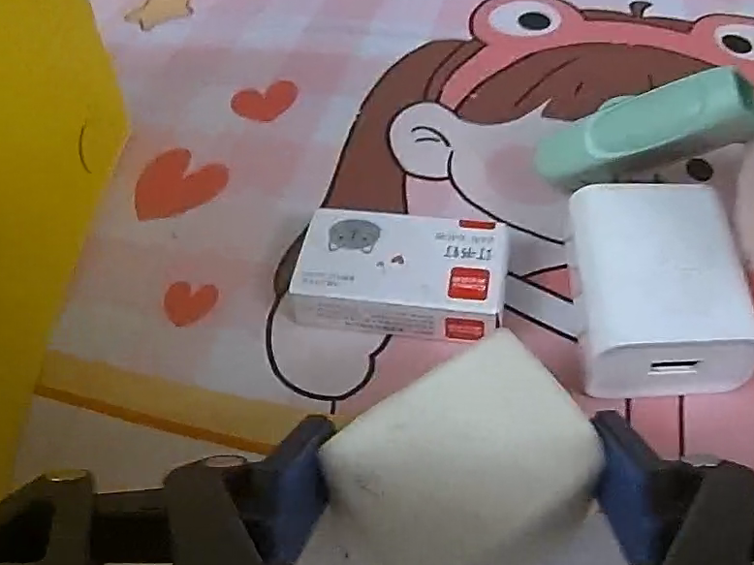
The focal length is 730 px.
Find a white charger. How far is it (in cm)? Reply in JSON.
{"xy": [664, 298], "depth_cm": 16.8}
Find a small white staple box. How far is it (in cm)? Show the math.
Pixel: (397, 278)
Opposite edges: (293, 266), (504, 285)
Size in pixels = sqrt((504 - 293)**2 + (285 - 266)**2) = 212 px
Real size ~ 5.5 cm
Distance from the camera = focal length * real size / size in pixels = 730 * 5.5 / 212 = 18.9 cm
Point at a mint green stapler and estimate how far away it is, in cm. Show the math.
Pixel: (649, 128)
Opposite edges: (638, 93), (662, 165)
Size in pixels = sqrt((662 - 638)**2 + (165 - 93)**2) = 76 px
Real size ~ 2.1 cm
Distance from the camera = focal length * real size / size in pixels = 730 * 2.1 / 76 = 20.2 cm
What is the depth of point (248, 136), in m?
0.243
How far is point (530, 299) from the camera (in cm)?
19.8
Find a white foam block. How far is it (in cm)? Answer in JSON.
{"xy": [460, 462], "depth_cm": 13.1}
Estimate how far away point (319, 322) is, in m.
0.189
